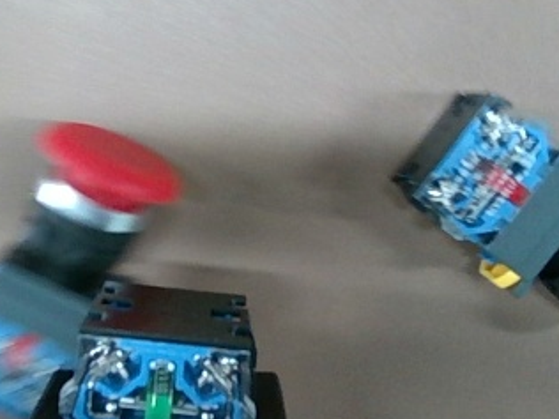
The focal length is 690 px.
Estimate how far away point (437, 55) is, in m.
0.199
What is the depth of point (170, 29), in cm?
19.9
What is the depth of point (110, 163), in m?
0.176
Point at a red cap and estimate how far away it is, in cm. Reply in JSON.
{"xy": [122, 175], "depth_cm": 17.5}
